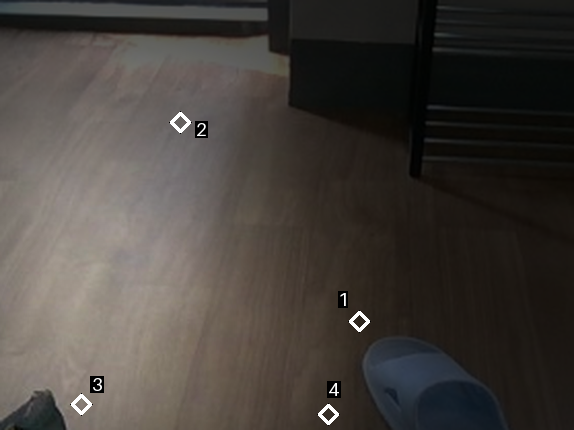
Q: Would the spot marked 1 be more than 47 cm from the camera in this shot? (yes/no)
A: Yes
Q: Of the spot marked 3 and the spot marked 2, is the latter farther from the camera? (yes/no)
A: Yes
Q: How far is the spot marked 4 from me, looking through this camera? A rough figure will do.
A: 78 cm
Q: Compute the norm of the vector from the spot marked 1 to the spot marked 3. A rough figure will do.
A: 30 cm
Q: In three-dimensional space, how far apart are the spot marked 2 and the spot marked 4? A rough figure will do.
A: 71 cm
